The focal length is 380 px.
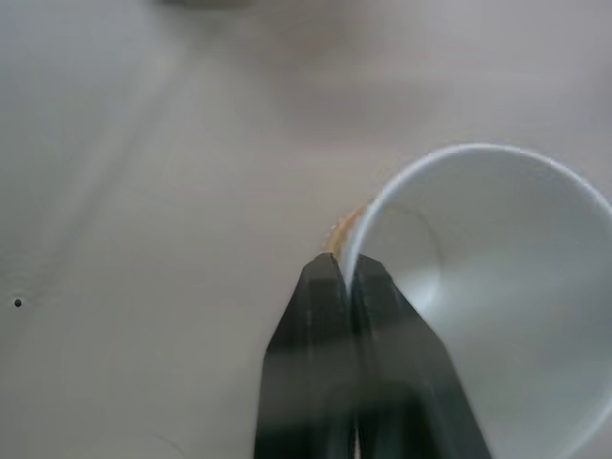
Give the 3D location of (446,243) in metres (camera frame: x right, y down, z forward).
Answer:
(0.056, 0.006, 0.145)

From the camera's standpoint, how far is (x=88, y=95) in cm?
14.7

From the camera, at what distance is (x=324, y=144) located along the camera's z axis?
17.1 cm

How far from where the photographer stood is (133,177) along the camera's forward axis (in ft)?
0.502

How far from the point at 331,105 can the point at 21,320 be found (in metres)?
0.156

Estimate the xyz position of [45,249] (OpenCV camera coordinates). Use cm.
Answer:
(-10.1, 0.8, 14.7)

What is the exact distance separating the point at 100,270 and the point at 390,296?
0.127m

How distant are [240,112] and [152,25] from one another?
0.048 meters

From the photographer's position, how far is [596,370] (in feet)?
0.310

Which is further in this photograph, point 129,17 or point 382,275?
point 129,17

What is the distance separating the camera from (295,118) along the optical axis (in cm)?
16.8

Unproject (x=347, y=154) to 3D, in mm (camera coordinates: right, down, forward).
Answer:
(21, -34, 173)

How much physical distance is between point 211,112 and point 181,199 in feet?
0.128

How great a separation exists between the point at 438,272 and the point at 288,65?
0.109 m

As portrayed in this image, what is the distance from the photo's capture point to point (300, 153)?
169 millimetres

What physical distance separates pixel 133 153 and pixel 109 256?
0.043m

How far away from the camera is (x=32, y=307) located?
0.484 ft

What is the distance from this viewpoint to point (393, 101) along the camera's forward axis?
0.581 feet

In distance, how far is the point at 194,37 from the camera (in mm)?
155

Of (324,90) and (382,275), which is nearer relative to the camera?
(382,275)
